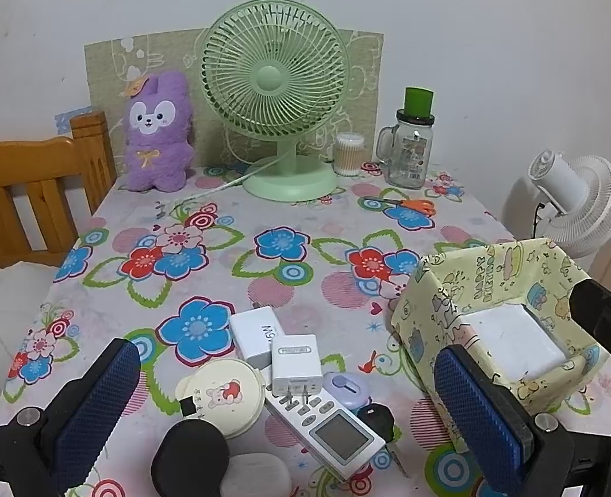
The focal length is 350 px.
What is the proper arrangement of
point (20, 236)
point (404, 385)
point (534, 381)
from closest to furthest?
point (534, 381)
point (404, 385)
point (20, 236)

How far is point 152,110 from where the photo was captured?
55.0 cm

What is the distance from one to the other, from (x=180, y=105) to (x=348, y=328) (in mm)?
475

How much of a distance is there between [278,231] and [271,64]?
9.21 inches

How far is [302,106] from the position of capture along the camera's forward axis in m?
0.46

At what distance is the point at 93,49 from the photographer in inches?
20.25

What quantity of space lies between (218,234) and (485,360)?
15.26 inches

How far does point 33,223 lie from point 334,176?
72.0 cm

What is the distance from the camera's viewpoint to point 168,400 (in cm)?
27.7

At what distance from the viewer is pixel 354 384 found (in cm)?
29.5

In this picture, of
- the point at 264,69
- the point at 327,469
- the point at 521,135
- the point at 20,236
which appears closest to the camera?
the point at 327,469

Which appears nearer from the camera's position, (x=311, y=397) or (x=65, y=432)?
(x=65, y=432)

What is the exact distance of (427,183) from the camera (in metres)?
0.68

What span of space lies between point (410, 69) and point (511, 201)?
502 mm

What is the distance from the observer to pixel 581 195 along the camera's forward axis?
2.174 ft

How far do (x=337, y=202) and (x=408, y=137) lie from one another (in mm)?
181

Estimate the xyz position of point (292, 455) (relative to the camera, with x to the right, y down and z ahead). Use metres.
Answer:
(-0.008, 0.164, 0.246)

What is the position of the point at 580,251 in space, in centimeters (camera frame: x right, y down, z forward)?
(67.4, 1.2, 67.1)

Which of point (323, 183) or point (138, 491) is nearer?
point (138, 491)

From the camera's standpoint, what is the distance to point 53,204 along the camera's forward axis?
2.106 ft

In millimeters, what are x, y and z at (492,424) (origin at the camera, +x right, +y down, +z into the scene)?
(47, 44, 71)

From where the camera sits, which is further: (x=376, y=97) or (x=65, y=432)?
(x=376, y=97)

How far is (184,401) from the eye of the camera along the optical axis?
269 mm
